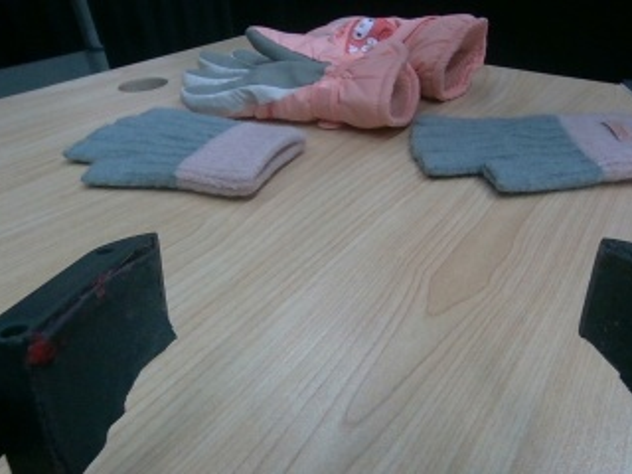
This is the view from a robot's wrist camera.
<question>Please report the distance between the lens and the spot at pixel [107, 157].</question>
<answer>28.9 cm</answer>
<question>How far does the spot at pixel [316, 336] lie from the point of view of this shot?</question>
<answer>16.5 cm</answer>
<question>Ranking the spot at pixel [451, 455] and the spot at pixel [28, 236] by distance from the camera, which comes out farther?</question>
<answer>the spot at pixel [28, 236]</answer>
